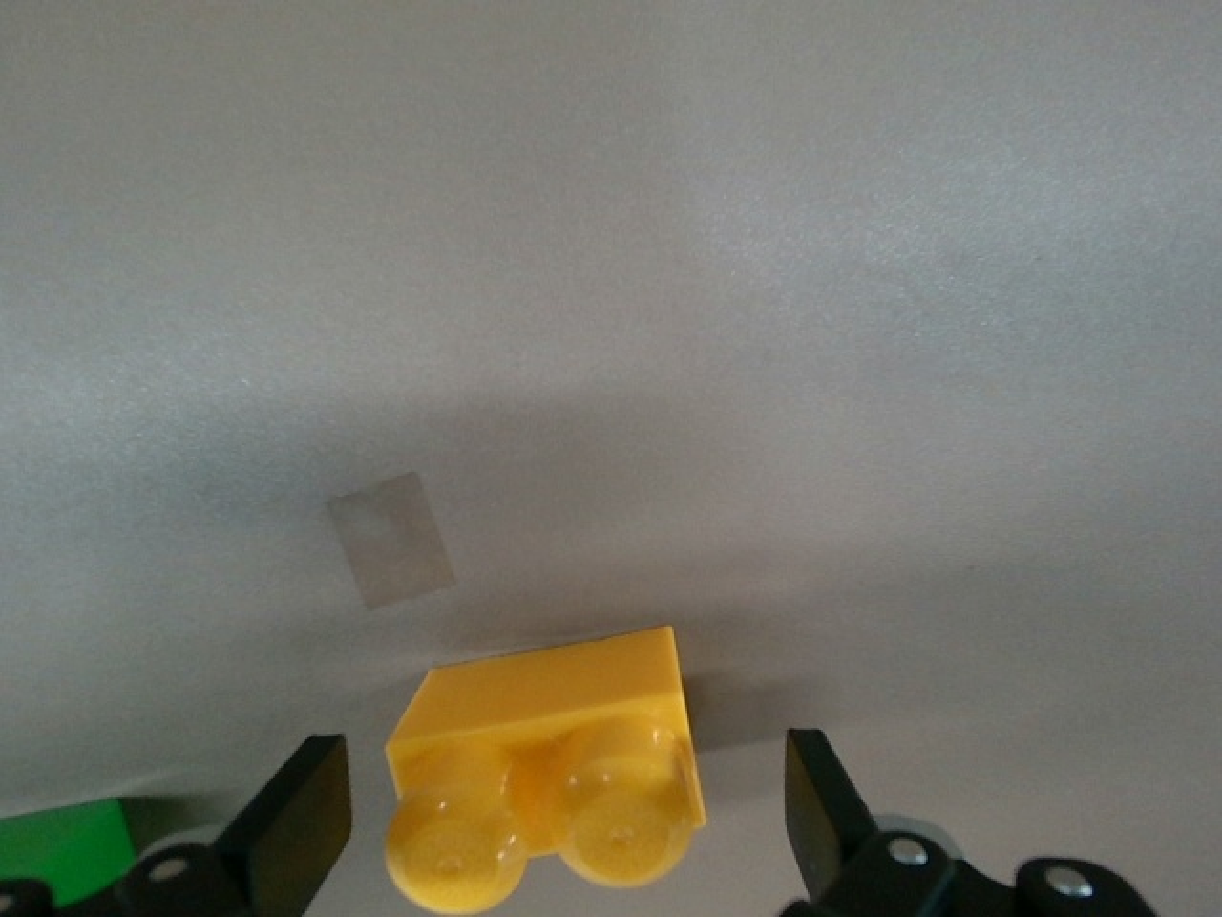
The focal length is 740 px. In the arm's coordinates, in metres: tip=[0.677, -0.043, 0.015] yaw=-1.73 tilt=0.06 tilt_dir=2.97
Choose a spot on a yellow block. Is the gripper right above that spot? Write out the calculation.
Yellow block: pixel (545, 767)
Where the gripper would land: (570, 746)
Offset right in the image ≈ -0.005 m
Offset up in the image ≈ 0.001 m
Image right, in the arm's axes = (cos(yaw), sin(yaw)) = (cos(-1.73), sin(-1.73)) = (-0.159, -0.987)
Image up, in the arm's axes = (-sin(yaw), cos(yaw)) = (0.987, -0.159)
Move = offset right * image right + offset up * image up = -0.005 * (-0.159, -0.987) + 0.001 * (0.987, -0.159) = (0.002, 0.005) m
Target = tip + move = (0.677, -0.043) + (0.002, 0.005) = (0.679, -0.038) m
Distance to move = sqrt(0.002^2 + 0.005^2) = 0.005 m
Lined up (within 0.02 m)? 0.005 < 0.02, so yes
